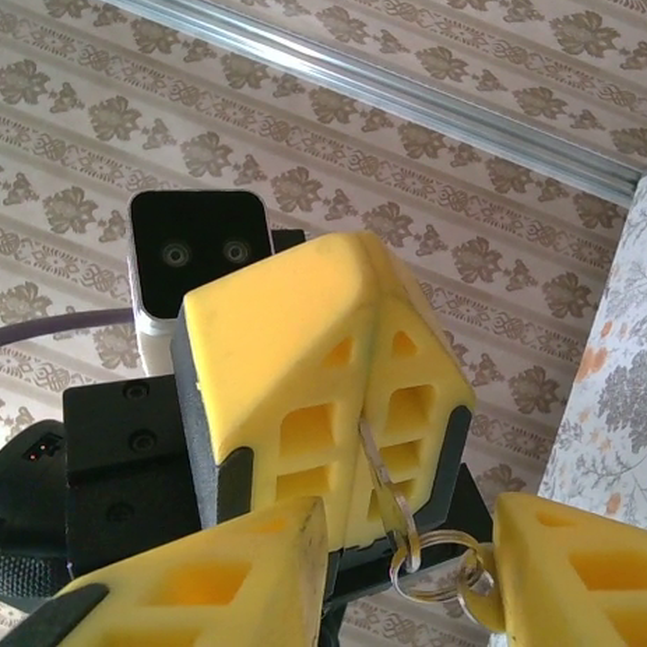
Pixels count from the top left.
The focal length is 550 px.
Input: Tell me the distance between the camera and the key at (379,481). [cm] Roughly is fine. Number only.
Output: 10
